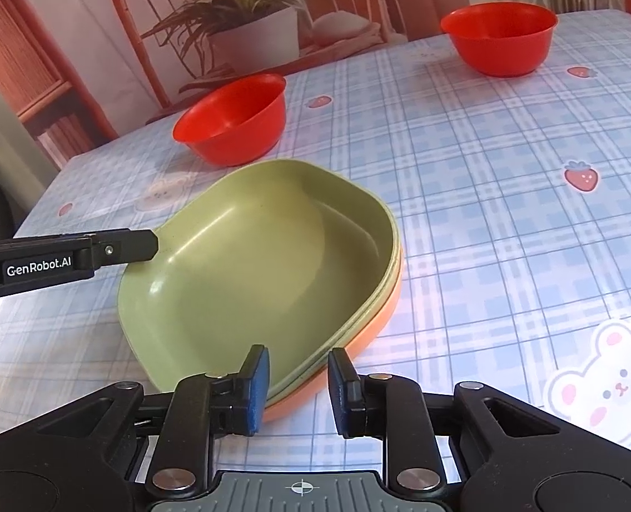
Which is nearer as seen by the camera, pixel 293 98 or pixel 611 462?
pixel 611 462

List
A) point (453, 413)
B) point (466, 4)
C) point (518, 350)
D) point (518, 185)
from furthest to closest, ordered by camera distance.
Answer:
point (466, 4)
point (518, 185)
point (518, 350)
point (453, 413)

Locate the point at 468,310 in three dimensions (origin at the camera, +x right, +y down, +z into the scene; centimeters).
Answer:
(8.1, 2.9, 20.7)

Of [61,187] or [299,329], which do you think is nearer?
[299,329]

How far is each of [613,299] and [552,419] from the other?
0.152 metres

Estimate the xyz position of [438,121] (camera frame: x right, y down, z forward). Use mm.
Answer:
(104, -113, 328)

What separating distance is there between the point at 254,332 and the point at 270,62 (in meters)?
0.536

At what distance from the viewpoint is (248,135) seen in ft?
1.125

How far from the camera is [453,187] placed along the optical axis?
0.270 metres

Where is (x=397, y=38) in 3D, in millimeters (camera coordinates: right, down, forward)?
(133, -345, 588)

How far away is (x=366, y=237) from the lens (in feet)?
0.673

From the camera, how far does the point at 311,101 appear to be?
43.1 centimetres

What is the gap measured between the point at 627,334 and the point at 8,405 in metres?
0.456

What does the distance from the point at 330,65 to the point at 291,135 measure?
0.555 feet

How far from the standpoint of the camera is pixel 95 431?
0.064 m

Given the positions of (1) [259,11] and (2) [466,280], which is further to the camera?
(1) [259,11]

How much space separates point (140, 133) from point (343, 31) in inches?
13.71

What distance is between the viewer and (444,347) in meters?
0.199

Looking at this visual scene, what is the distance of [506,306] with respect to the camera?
200 millimetres

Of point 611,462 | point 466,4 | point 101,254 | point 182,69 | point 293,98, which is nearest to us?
point 611,462

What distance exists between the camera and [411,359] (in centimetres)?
20.1

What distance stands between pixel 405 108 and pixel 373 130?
42mm

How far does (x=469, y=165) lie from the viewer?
0.915 ft
